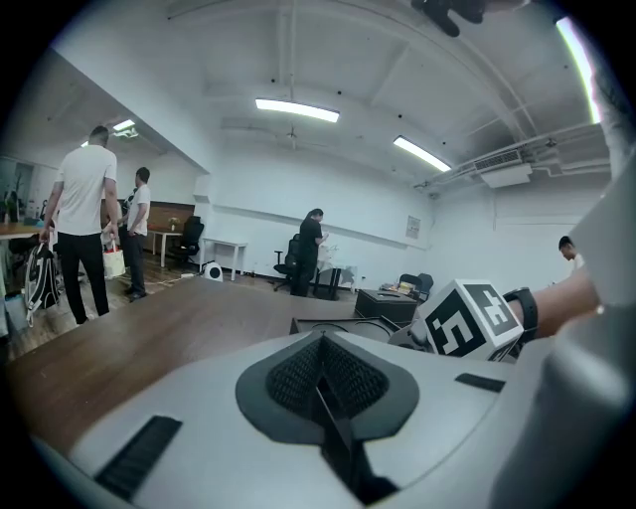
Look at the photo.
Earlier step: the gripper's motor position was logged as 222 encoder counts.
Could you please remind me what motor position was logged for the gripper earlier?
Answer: 222 encoder counts
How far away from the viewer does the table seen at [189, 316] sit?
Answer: 1.1 feet.
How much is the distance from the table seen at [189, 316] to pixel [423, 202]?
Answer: 17.3 feet.
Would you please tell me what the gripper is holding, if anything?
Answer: The gripper does not appear to be holding anything.
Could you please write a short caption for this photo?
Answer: A wide-angle view from a gripper shows several people in a white-walled room with wooden flooring.
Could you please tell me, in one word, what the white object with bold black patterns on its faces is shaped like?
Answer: Cube
